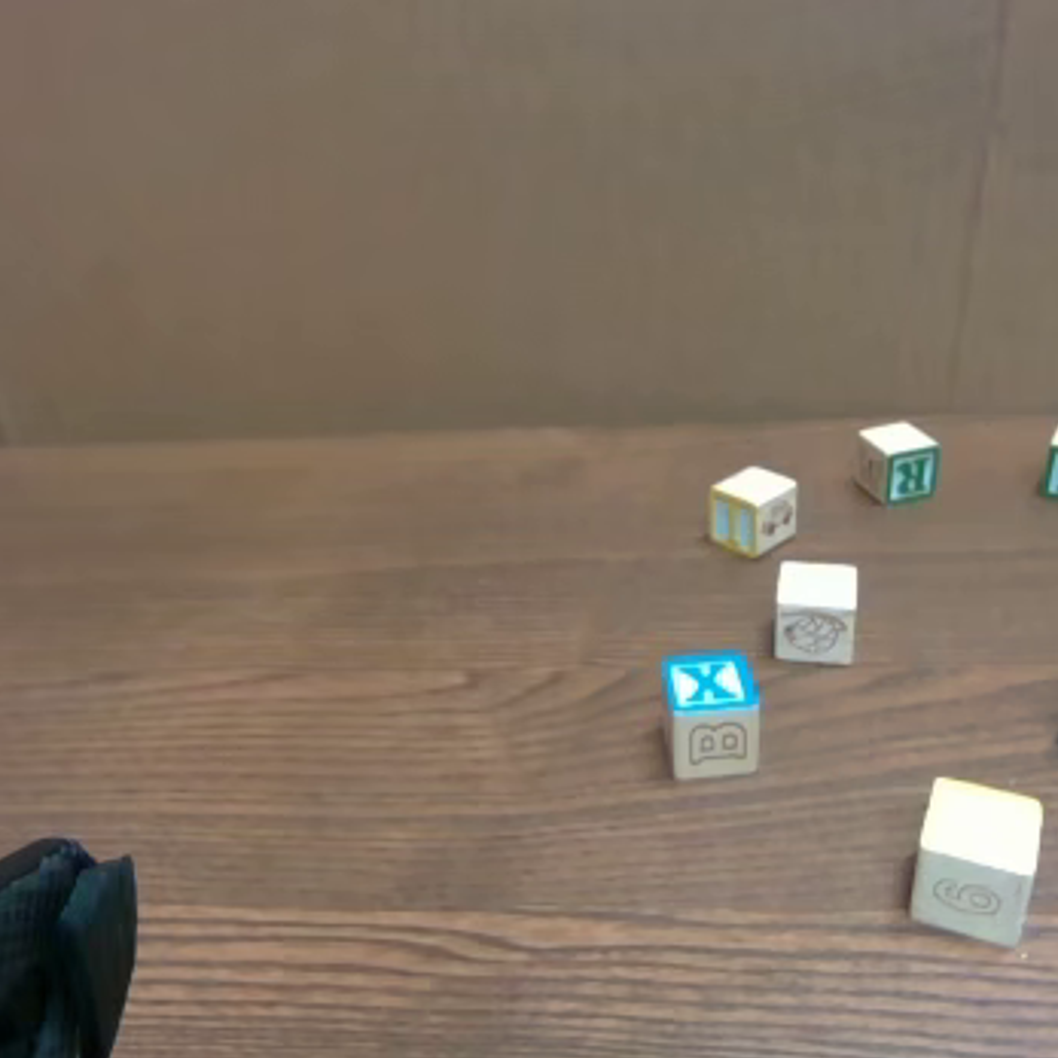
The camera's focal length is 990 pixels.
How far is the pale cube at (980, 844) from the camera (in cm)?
27.9
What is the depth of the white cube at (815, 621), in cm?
38.4
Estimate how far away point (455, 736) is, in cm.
37.2
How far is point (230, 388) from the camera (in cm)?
64.7
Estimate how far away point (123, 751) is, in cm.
37.7
